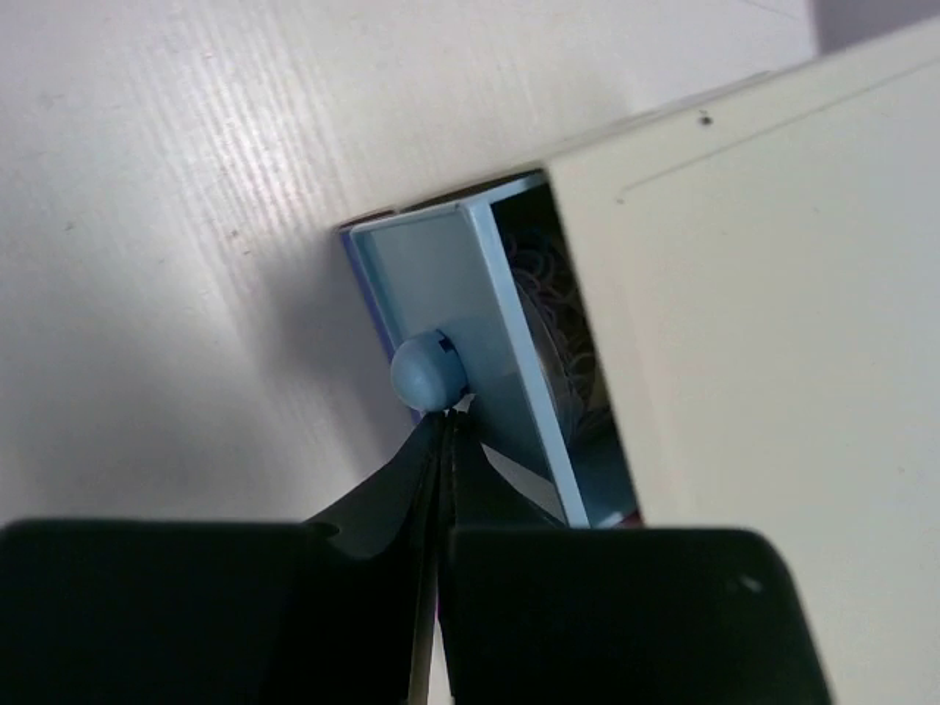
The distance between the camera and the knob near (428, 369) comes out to fourteen centimetres.
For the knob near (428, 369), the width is two centimetres.
